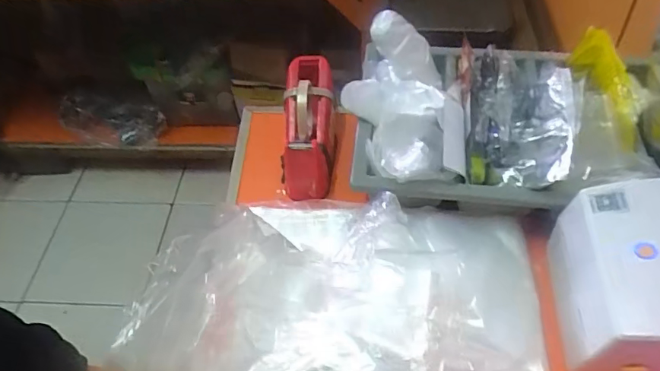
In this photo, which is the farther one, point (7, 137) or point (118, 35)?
point (7, 137)

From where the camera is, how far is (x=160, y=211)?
65.82 inches

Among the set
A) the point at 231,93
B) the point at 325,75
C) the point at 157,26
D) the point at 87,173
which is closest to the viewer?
the point at 325,75

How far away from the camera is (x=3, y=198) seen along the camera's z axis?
61.93 inches

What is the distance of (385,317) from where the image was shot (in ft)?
1.625

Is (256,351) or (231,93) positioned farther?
(231,93)

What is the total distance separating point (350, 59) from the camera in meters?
1.318

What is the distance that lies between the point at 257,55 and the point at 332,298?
989 millimetres

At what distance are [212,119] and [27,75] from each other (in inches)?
23.18

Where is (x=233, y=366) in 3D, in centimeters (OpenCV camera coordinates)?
(-10.7, 20.0, 52.3)

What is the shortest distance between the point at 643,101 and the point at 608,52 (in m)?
0.119

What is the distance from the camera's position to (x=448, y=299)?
0.510 m

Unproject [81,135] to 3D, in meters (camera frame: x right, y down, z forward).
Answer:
(-0.817, -0.164, 1.553)

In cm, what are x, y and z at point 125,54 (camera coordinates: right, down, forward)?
(-60.7, -38.9, 139.9)

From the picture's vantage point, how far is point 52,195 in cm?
161.0

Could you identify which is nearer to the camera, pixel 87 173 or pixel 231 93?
pixel 231 93

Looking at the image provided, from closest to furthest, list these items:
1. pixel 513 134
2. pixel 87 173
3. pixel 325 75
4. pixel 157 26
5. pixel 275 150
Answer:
pixel 513 134 → pixel 325 75 → pixel 275 150 → pixel 157 26 → pixel 87 173

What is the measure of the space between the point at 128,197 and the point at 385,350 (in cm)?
139.7

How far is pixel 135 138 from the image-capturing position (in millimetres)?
1569

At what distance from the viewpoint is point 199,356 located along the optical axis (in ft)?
1.721

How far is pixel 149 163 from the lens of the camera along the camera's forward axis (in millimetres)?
1622

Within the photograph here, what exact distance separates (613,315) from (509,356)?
0.383ft

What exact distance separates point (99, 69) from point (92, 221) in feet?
1.731
